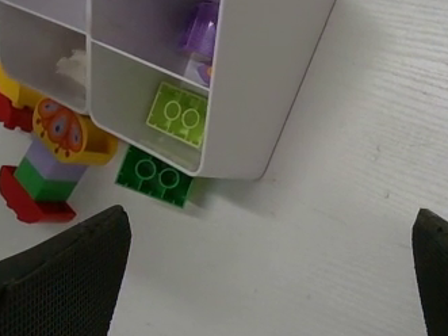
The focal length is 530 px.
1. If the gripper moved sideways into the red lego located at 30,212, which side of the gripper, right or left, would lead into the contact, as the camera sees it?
left
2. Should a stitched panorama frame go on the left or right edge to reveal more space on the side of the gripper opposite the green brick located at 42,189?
right
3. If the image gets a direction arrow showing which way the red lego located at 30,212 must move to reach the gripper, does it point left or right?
right
